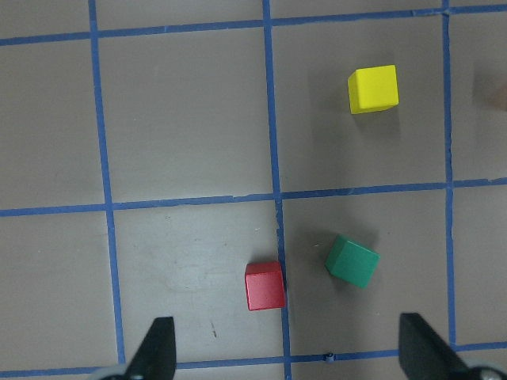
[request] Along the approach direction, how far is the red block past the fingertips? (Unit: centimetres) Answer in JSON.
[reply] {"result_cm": 30.4}
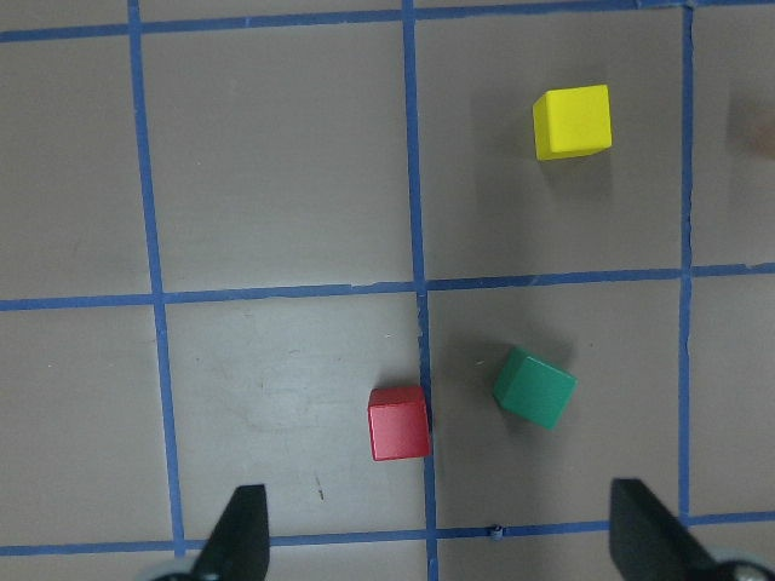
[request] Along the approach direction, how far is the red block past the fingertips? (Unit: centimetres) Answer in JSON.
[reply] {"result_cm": 30.1}
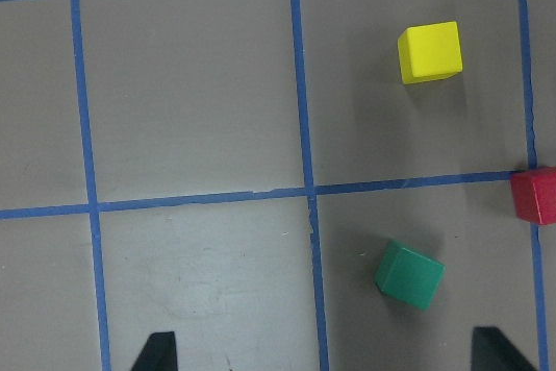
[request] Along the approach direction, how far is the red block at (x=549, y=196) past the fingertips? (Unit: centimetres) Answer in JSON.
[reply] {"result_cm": 31.5}
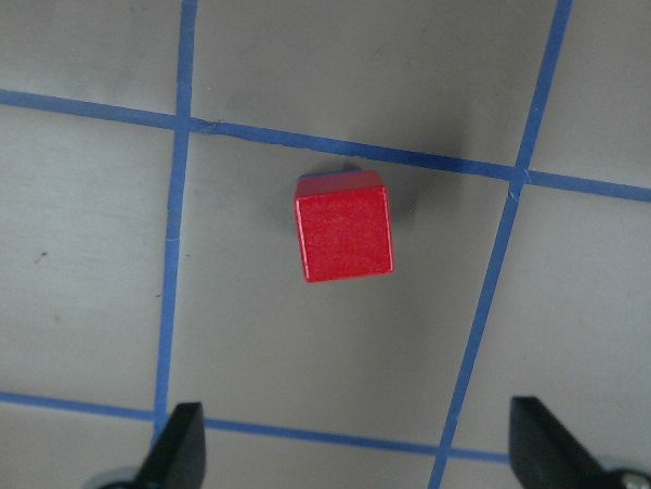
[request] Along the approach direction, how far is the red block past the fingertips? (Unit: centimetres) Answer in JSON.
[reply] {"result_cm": 11.0}
